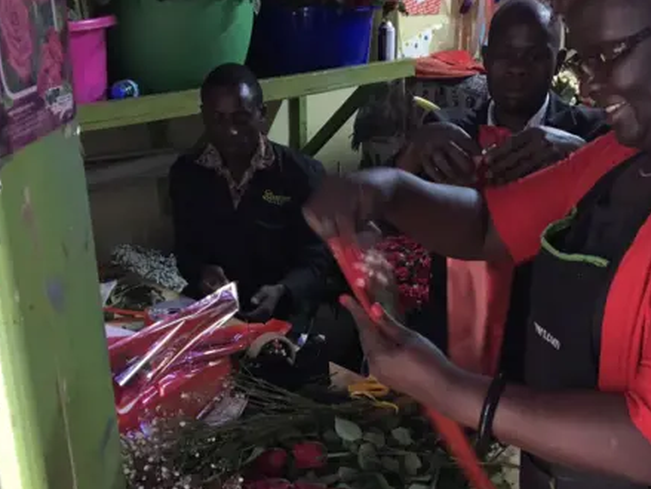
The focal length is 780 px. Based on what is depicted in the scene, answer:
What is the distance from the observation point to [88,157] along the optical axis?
7.93ft

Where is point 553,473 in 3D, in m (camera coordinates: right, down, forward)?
(0.30, 0.30, 1.01)

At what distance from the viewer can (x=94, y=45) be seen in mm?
1468

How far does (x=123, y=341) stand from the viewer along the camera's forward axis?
135 cm

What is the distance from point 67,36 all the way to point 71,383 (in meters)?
0.33

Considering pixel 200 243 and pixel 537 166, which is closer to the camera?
pixel 537 166

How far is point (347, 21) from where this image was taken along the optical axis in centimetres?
199

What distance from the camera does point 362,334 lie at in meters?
0.97

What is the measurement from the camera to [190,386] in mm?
1367

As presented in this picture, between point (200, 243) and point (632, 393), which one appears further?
point (200, 243)

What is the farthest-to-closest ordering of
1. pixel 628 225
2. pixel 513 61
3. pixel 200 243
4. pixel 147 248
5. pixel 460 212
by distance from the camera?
pixel 147 248 > pixel 200 243 > pixel 513 61 > pixel 460 212 > pixel 628 225

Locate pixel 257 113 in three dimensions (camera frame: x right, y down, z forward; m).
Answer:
(-0.17, -0.32, 1.95)

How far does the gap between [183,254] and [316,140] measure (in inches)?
37.9

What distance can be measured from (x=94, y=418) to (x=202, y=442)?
1.55ft

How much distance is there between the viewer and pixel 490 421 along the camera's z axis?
85cm

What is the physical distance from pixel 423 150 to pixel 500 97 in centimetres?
48

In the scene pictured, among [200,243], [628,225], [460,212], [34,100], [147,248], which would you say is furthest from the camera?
[147,248]

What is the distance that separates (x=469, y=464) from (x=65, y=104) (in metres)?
0.76

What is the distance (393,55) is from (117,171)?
933 mm

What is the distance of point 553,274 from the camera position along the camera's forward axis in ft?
3.22

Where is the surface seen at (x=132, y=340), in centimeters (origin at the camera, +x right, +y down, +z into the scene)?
(-33, 17, 136)

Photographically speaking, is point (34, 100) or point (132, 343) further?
point (132, 343)

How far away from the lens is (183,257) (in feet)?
7.19
